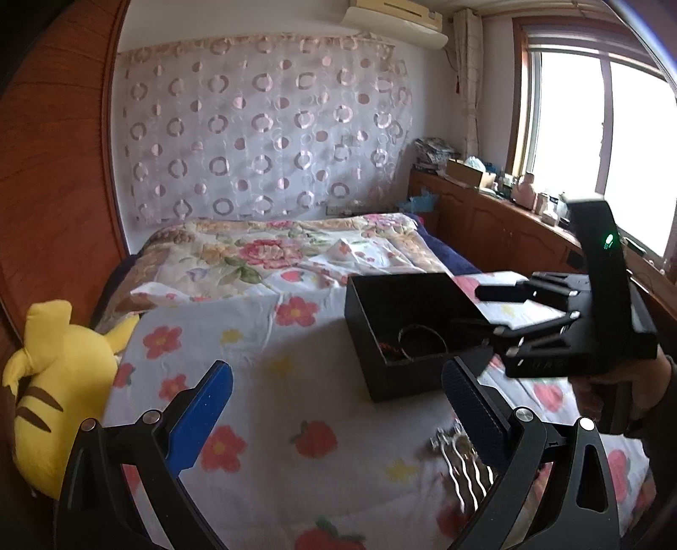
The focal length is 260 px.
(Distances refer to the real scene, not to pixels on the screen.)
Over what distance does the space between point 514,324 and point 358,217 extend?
1171 mm

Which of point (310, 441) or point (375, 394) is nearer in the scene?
point (310, 441)

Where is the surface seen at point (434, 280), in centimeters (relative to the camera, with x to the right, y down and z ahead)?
(11.8, -0.8, 30.4)

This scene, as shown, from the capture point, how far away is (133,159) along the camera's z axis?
1.314 metres

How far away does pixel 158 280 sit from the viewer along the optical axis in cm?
72.8

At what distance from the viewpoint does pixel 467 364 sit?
211 mm

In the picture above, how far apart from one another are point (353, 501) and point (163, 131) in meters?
2.145

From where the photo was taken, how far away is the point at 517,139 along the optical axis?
53.63 inches

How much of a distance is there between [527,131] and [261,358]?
2.259m

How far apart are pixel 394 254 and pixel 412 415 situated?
927 mm

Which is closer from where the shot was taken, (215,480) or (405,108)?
(215,480)

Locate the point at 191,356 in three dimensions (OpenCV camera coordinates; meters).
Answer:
(-0.156, 0.074, 0.239)

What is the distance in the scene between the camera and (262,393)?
0.710 ft

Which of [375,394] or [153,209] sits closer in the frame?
[375,394]

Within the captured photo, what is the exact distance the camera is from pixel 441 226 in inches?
73.54

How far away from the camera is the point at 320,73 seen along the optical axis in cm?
143.7

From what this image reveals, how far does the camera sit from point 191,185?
1621 millimetres
